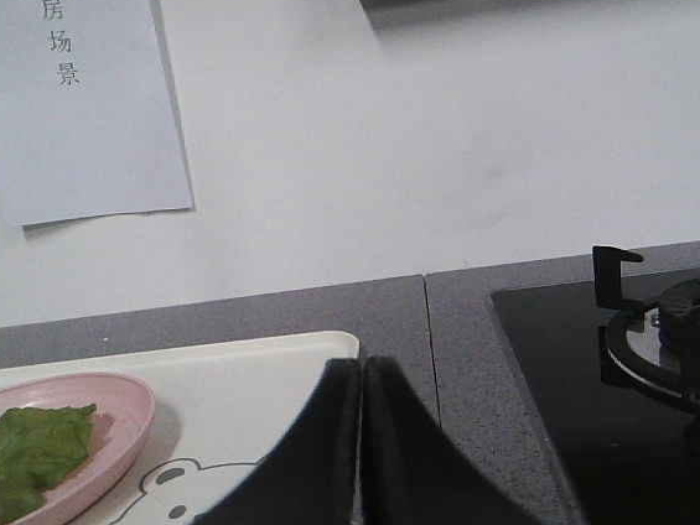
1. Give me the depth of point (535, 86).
about 64.4 cm
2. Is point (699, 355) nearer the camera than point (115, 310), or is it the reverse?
point (699, 355)
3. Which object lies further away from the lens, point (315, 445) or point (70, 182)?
point (70, 182)
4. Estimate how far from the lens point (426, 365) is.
about 47.5 cm
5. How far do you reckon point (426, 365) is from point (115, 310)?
about 42.2 cm
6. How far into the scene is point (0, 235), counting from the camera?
about 71.4 cm
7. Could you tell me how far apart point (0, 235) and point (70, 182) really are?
about 10.8 cm
